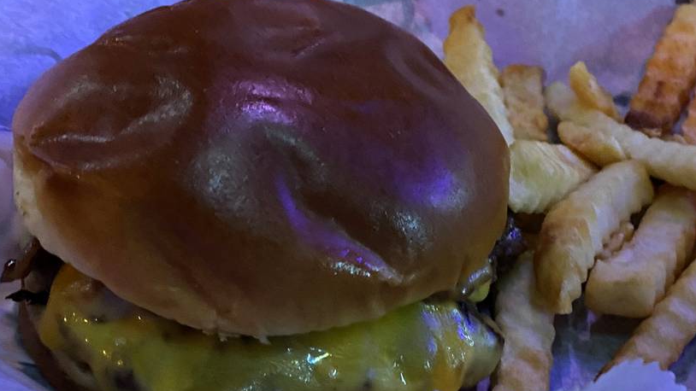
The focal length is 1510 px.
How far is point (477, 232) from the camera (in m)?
0.362
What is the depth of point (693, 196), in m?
0.427
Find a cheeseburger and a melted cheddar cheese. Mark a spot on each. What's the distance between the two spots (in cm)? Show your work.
Cheeseburger: at (256, 217), depth ≈ 33.5 cm
Melted cheddar cheese: at (264, 368), depth ≈ 34.1 cm
Difference across the image ≈ 3.4 cm
Depth difference = 34.1 - 33.5 = 0.6 cm
Total distance = √(difference across the image² + depth difference²) = √(3.4² + 0.6²) = 3.5 cm
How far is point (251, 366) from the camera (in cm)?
34.1
